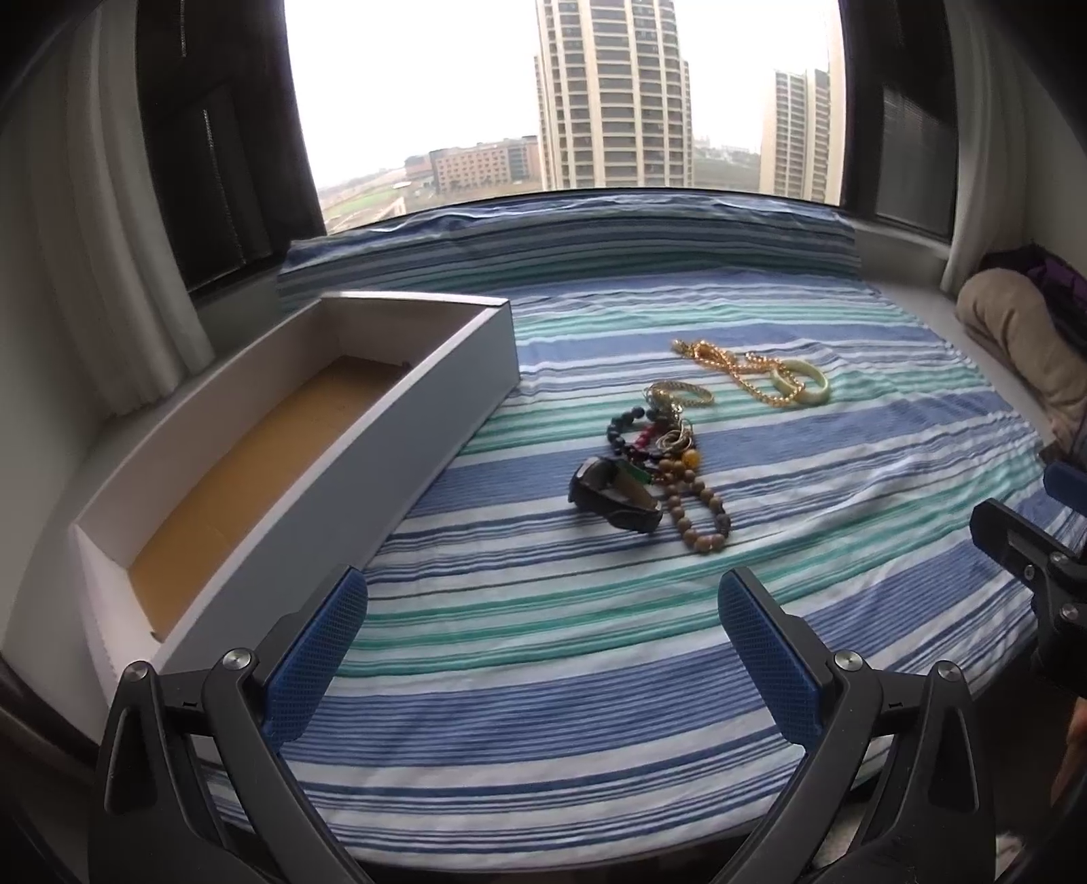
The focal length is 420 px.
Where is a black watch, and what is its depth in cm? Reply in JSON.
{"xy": [636, 514], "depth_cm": 30.1}
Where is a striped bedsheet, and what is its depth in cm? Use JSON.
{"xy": [541, 691], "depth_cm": 23.4}
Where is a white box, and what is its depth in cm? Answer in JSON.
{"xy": [454, 351], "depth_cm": 35.0}
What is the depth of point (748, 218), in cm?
64.9
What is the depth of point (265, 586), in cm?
22.0
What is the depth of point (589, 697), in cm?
22.8
